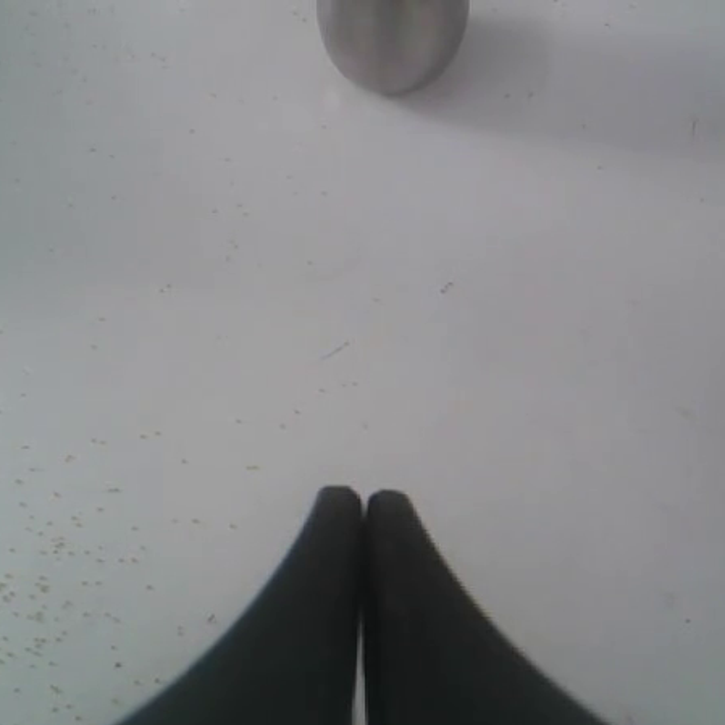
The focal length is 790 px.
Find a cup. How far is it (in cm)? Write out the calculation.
Location: (393, 37)
Endpoints: (325, 48), (457, 48)
Size in the image = 457 - 325 = 132 px
Real size ~ 6.6 cm
Distance from the camera = focal length * real size / size in the image = 790 * 6.6 / 132 = 39.5 cm
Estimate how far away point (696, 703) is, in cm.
31.9
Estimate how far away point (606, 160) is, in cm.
40.6
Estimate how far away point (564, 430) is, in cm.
35.7
